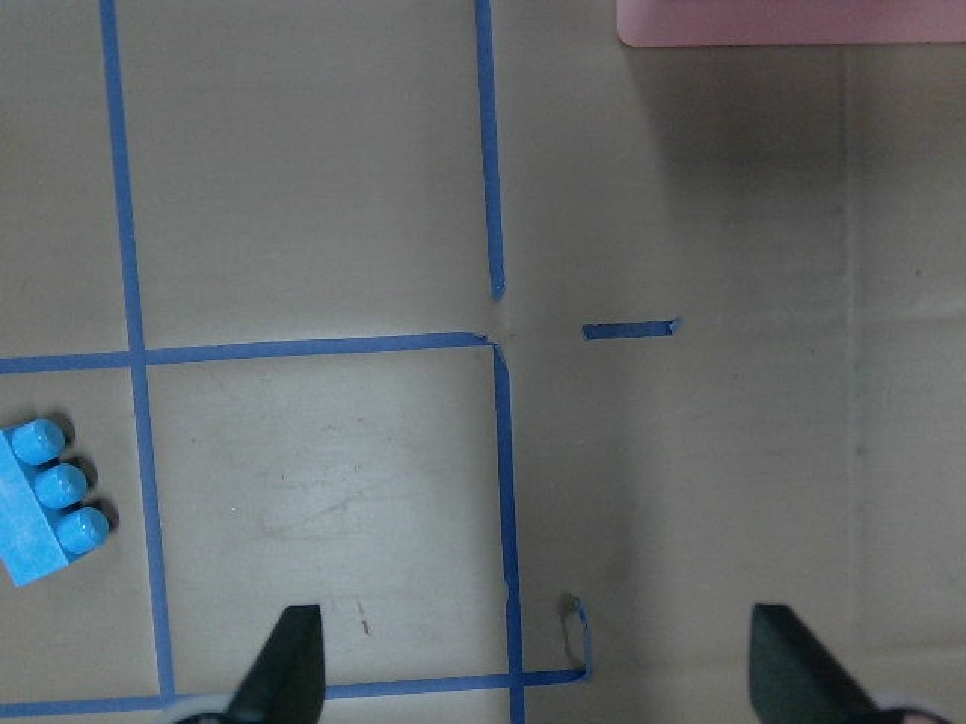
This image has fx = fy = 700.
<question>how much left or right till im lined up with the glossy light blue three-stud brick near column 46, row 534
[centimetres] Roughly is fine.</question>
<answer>29 centimetres left to line up with the glossy light blue three-stud brick near column 46, row 534.</answer>
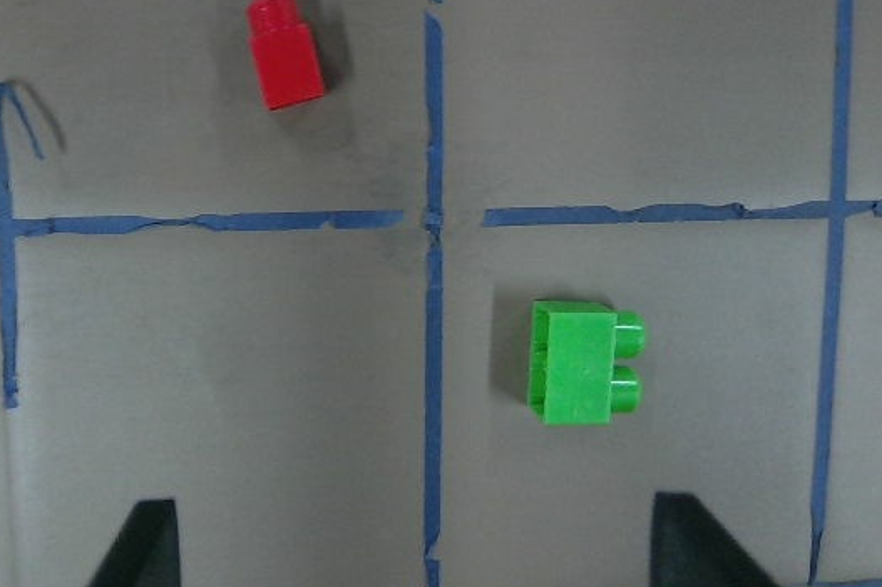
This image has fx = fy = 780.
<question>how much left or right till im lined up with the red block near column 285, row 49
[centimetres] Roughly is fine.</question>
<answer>5 centimetres left to line up with the red block near column 285, row 49.</answer>
